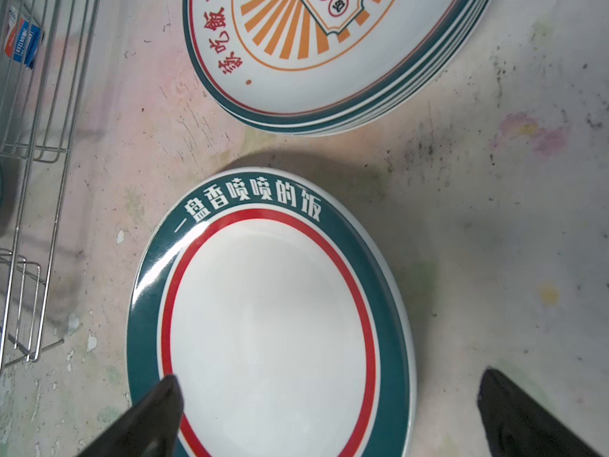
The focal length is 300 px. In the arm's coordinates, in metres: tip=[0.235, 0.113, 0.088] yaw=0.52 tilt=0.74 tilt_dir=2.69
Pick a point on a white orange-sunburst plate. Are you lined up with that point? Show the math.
White orange-sunburst plate: at (282, 73)
Where the gripper would land if lowered vertically: (378, 343)
Offset right in the picture ≈ -0.047 m
Offset up in the picture ≈ 0.132 m
Picture right, in the arm's axes = (cos(yaw), sin(yaw)) = (cos(0.52), sin(0.52)) = (0.868, 0.497)
Picture up, in the arm's axes = (-sin(yaw), cos(yaw)) = (-0.497, 0.868)
Move = offset right · picture right + offset up · picture up = -0.047 · (0.868, 0.497) + 0.132 · (-0.497, 0.868) = (-0.106, 0.091) m
New position = tip + move = (0.235, 0.113) + (-0.106, 0.091) = (0.129, 0.204) m
Length of the move = √((-0.106)² + 0.091²) = 0.140 m
Lined up (within 0.02 m)? 0.140 ≥ 0.02, so no
